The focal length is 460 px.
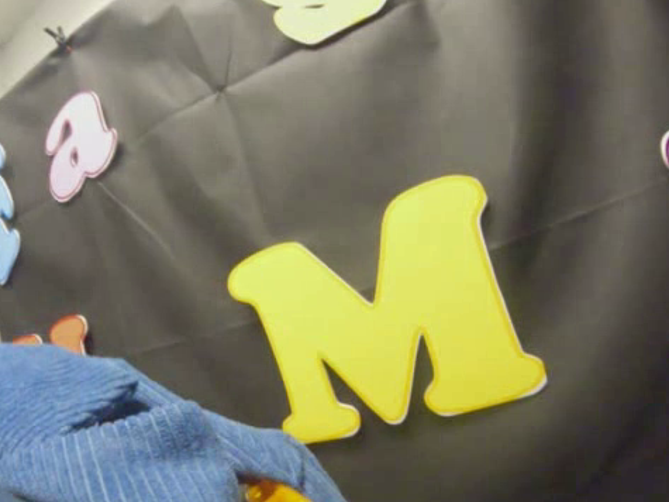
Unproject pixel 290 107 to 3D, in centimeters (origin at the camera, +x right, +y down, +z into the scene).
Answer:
(-5.3, -23.1, 61.2)

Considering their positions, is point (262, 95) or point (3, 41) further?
point (3, 41)

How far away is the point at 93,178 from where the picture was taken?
0.73 metres

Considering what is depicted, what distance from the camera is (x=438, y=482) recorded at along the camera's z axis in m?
0.48

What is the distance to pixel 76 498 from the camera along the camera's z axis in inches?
3.21

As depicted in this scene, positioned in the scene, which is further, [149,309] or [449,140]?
[149,309]

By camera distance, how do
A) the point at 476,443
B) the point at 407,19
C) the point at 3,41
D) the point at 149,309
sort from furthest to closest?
1. the point at 3,41
2. the point at 149,309
3. the point at 407,19
4. the point at 476,443

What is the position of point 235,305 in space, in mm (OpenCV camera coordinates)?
(-134, 85, 603)

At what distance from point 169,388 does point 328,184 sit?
1.386 ft

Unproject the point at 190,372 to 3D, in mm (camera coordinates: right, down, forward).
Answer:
(-209, 206, 621)

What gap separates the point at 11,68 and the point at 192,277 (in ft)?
6.34

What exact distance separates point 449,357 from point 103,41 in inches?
36.45

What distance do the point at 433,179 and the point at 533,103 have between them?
0.17 m

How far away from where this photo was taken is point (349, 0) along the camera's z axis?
59.2 cm

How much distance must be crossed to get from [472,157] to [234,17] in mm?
478

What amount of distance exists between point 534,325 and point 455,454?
19.3 centimetres

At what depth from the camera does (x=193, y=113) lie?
674mm

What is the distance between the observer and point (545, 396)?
1.483 feet

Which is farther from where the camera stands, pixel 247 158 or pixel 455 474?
pixel 247 158

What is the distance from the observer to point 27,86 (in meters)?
0.85

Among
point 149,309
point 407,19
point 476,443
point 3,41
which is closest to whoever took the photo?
point 476,443

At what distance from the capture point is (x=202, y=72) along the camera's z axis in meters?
0.68

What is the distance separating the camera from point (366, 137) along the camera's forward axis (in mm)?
570
